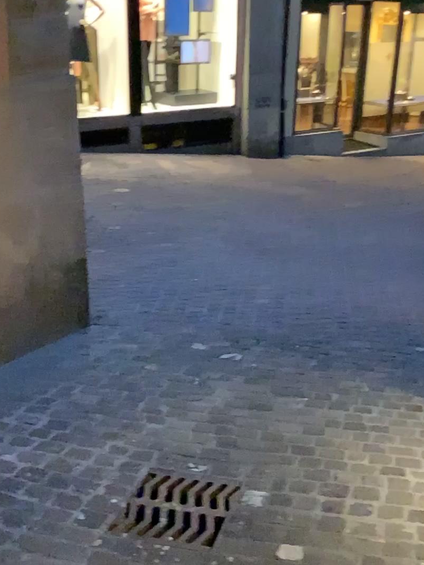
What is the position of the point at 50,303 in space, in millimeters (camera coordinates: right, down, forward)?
(-862, 114, 4463)

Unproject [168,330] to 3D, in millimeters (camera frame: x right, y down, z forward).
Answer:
(-249, 281, 4789)

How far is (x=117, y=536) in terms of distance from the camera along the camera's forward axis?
265 centimetres

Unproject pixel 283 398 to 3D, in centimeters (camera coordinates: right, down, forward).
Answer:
(33, 54, 384)

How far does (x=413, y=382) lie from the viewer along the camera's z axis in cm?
413

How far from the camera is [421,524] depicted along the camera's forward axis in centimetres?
272

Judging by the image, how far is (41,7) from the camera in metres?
4.05

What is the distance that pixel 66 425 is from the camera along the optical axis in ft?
11.2

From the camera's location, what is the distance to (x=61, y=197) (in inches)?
175

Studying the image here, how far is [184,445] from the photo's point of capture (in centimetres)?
332

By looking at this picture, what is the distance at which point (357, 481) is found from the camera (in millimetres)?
3031

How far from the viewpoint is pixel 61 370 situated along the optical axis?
4057 mm
